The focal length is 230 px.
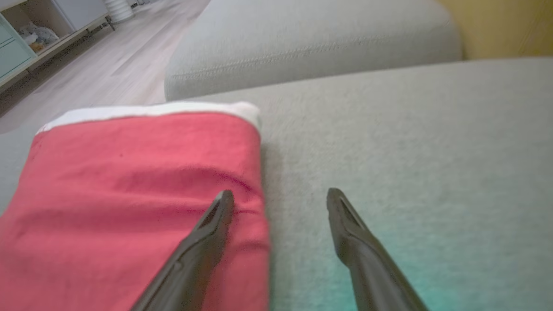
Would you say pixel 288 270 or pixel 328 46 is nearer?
pixel 288 270

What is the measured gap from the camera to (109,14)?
2561mm

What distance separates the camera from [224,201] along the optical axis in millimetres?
96

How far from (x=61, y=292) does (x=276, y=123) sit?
0.162 m

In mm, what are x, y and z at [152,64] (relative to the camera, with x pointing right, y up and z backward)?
(-777, 570, -1505)

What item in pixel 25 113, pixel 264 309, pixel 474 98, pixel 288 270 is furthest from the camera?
pixel 25 113

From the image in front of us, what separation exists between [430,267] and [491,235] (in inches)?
1.36

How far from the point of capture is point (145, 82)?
133.6 centimetres

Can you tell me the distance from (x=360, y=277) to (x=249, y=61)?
1.348 ft

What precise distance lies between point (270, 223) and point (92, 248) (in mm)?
79

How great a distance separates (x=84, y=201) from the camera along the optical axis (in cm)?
9.3

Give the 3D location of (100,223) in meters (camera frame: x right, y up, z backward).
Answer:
(-0.071, -0.027, -0.090)

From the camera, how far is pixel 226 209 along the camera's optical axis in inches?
3.72

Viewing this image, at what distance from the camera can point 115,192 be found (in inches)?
3.89

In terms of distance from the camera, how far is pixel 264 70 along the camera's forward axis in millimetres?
416

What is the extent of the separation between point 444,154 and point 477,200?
3.4 centimetres

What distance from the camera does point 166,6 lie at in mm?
2702

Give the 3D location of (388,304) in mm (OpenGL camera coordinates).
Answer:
(29, -39, -57)

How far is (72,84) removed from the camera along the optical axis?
1595 mm

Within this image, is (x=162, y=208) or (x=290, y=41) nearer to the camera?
(x=162, y=208)

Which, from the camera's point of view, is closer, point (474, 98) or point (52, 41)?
point (474, 98)

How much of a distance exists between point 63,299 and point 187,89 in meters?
0.413

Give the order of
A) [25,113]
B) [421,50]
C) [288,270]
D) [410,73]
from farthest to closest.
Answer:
[25,113]
[421,50]
[410,73]
[288,270]
